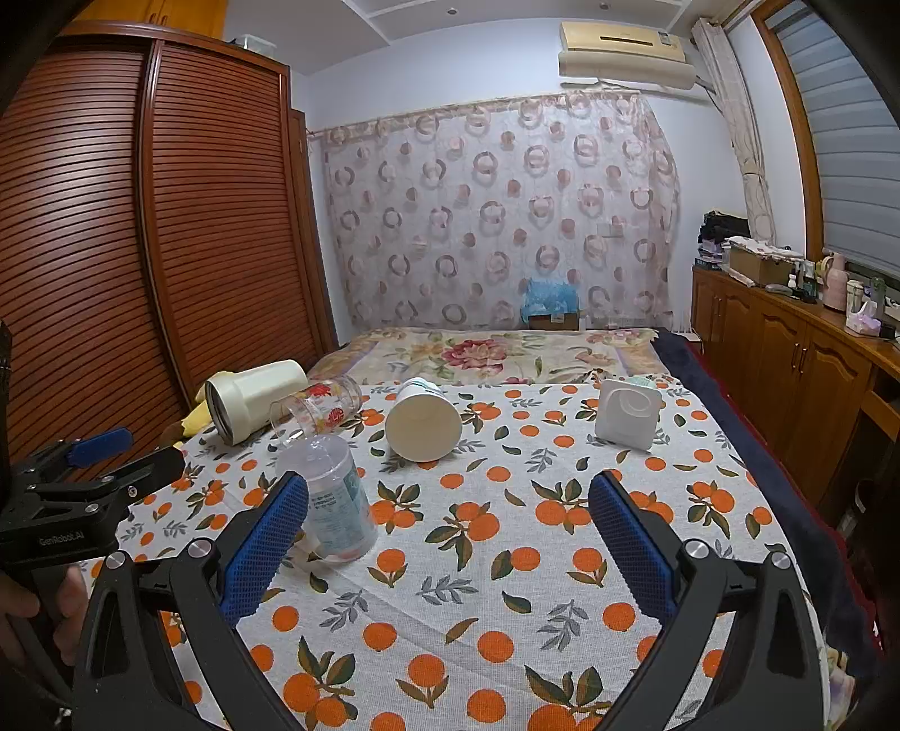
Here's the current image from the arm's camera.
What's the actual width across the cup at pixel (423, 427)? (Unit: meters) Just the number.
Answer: 0.069
